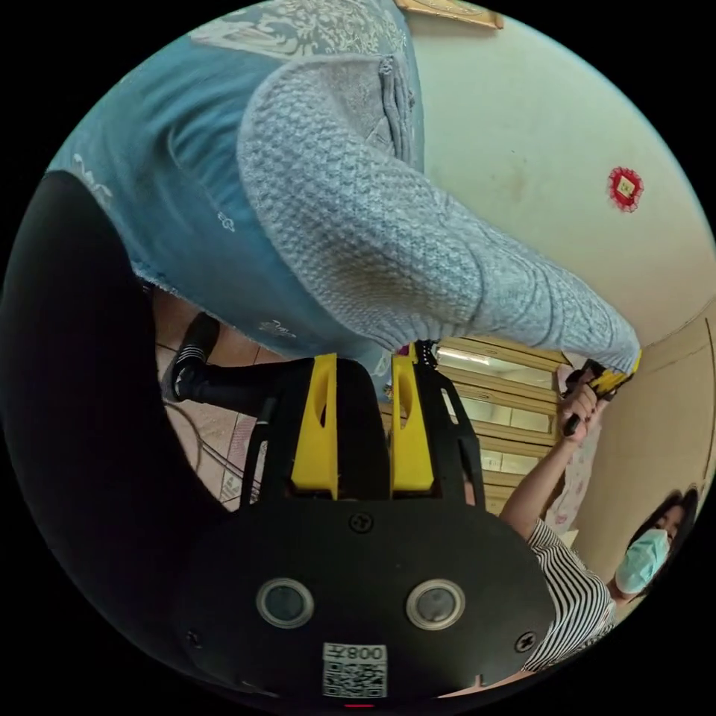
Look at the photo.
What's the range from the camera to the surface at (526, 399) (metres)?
Approximately 1.577 m
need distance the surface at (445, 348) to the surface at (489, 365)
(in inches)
Approximately 18.3 in
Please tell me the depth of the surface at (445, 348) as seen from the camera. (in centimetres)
Approximately 186.4 cm
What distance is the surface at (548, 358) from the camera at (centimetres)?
Approximately 156.2 cm
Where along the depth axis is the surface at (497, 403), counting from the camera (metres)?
Approximately 1.649 m
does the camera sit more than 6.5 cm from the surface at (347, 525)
No
